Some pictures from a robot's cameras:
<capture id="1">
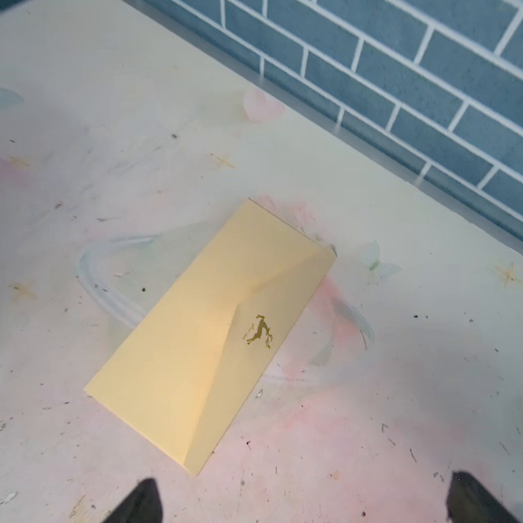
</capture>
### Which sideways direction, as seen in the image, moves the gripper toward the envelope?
Left

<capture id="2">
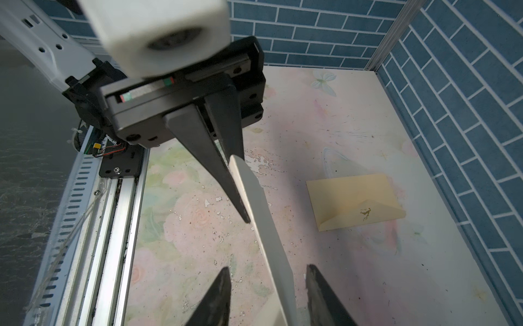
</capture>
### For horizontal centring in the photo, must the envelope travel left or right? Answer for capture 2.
Left

